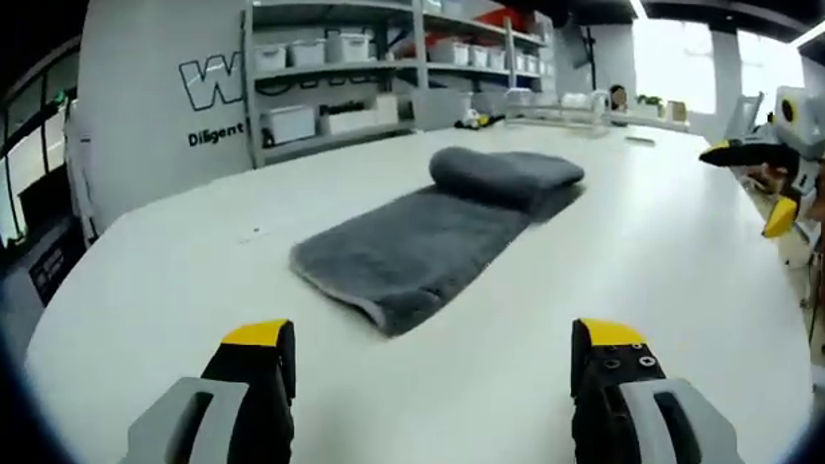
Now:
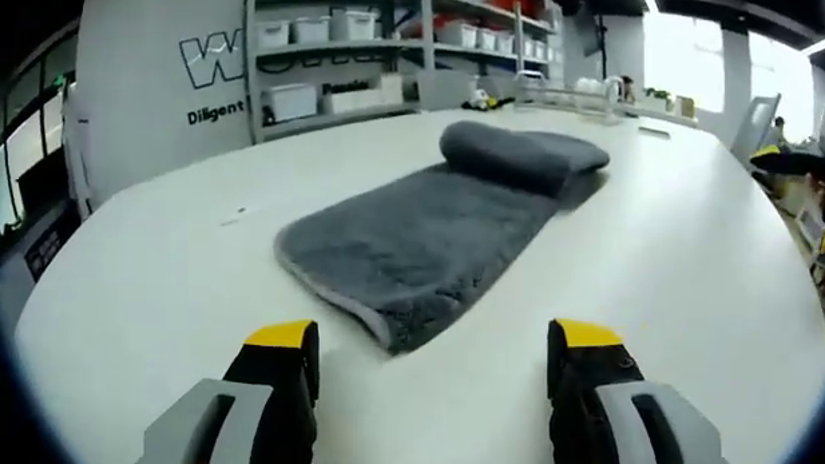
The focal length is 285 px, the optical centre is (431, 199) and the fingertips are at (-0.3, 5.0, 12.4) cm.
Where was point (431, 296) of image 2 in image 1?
[416, 291]
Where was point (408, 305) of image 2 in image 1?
[398, 298]
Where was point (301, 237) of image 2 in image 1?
[312, 251]
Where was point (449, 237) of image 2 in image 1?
[433, 247]
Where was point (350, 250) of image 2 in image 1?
[353, 259]
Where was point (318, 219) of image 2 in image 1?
[327, 237]
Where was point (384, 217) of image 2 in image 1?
[380, 233]
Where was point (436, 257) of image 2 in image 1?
[421, 263]
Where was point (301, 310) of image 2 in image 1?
[311, 308]
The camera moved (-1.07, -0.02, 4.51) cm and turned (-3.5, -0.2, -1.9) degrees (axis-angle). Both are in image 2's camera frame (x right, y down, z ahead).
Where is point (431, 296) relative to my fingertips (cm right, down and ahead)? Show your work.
Same point in image 1: (416, 291)
Lens distortion: small
With the camera's turn undone = (416, 291) rotated by (3.5, 0.2, 1.9) degrees = (415, 272)
Parallax in y = 272 - 296 = -24 px
Pixels from centre = 272 - 199 = 73 px
Depth = (focal length * move down - pixels from centre * move ahead) / parallax = (285 * (-0.02) - 73 * 4.51) / (-24) = (-5.7 - 329.23) / (-24) = -334.93 / (-24) = 14.0 cm
Right of the camera ~ 0.0 cm
Down from the camera ~ 5.0 cm
From the fingertips = (right, down, depth) - fingertips = (0.0, 5.0, 14.0) - (-0.3, 5.0, 12.4) = (0.3, 0.0, 1.6) cm
Would the fingertips close on that exact spot? no
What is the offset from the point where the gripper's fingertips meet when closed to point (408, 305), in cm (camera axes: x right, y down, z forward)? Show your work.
Same point in image 1: (398, 298)
Lens distortion: small
With the camera's turn undone = (398, 298) rotated by (3.5, 0.2, 1.9) degrees = (397, 278)
Parallax in y = 278 - 305 = -27 px
Pixels from centre = 278 - 199 = 79 px
Depth = (focal length * move down - pixels from centre * move ahead) / parallax = (285 * (-0.02) - 79 * 4.51) / (-27) = (-5.7 - 356.29) / (-27) = -361.99 / (-27) = 13.4 cm
Right of the camera ~ -1.1 cm
Down from the camera ~ 5.2 cm
From the fingertips = (right, down, depth) - fingertips = (-1.1, 5.2, 13.4) - (-0.3, 5.0, 12.4) = (-0.8, 0.2, 1.0) cm
Would the fingertips close on that exact spot? maybe
